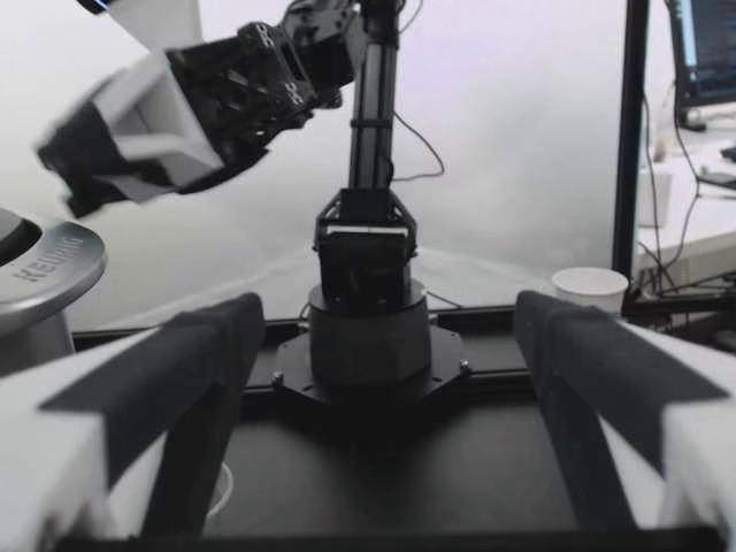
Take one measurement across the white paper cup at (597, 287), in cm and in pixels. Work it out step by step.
True size ≈ 8.0 cm
Edges: (552, 275), (623, 295)
Size in pixels = √((623 − 552)² + (295 − 275)²) = 74 px
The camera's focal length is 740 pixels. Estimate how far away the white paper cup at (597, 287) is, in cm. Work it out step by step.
Depth = focal length × true size / size in pixels = 740 × 8.0 / 74 = 80.0 cm
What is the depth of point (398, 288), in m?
0.687
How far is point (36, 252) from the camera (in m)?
0.234
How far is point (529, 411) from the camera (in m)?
0.664
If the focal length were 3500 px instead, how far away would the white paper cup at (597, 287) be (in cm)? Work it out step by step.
Depth = focal length × true size / size in pixels = 3500 × 8.0 / 74 = 378.4 cm
